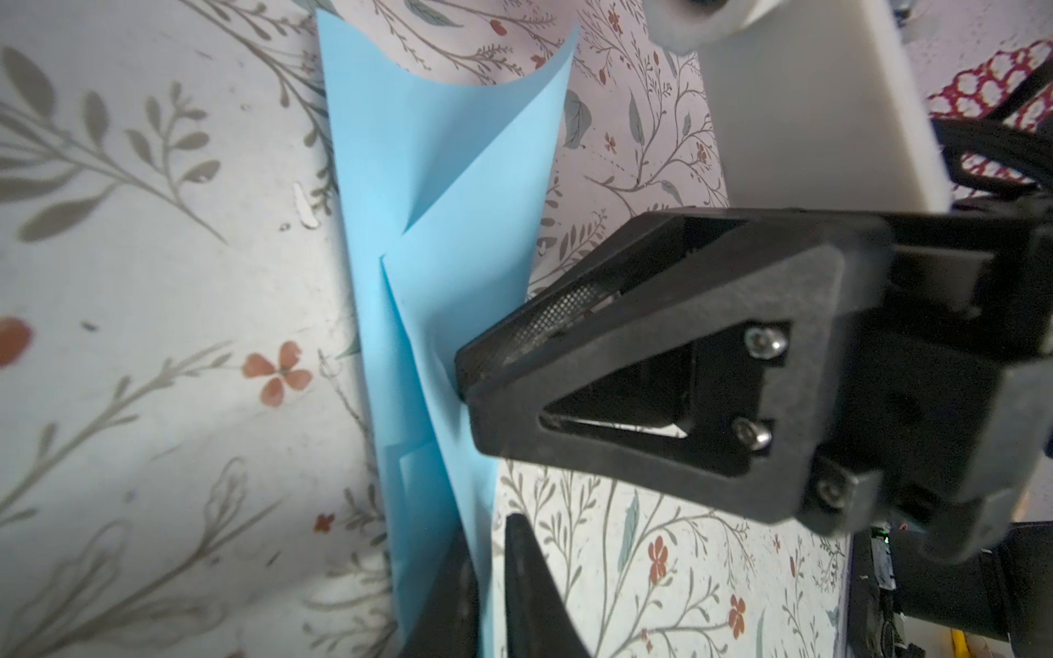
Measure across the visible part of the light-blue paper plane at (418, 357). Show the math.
True size ~ 14.0 cm
Opposite edges: (397, 618), (442, 84)
Apparent size = sqrt((442 - 397)**2 + (618 - 84)**2) = 536 px
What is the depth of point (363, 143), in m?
0.10
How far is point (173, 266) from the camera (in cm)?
7.2
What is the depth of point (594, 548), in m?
0.13
